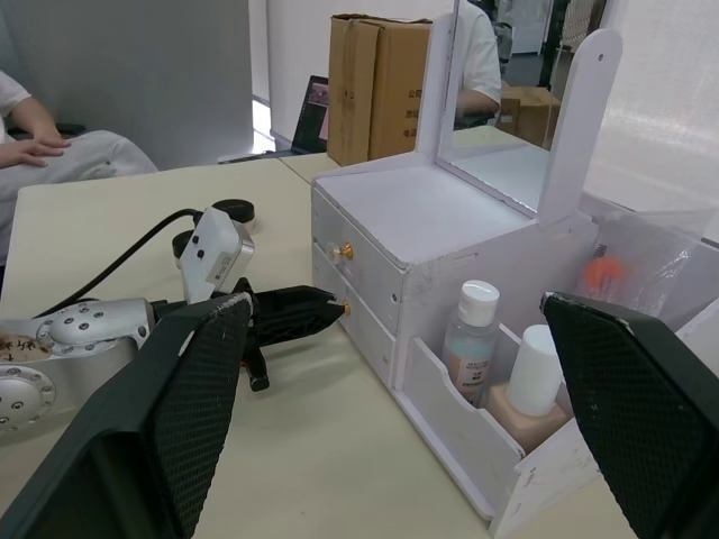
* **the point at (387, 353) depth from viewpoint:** 31.6 cm
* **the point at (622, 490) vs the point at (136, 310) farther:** The point at (136, 310)
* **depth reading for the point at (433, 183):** 38.9 cm
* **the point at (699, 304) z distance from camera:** 27.5 cm
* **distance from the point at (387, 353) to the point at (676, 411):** 25.8 cm
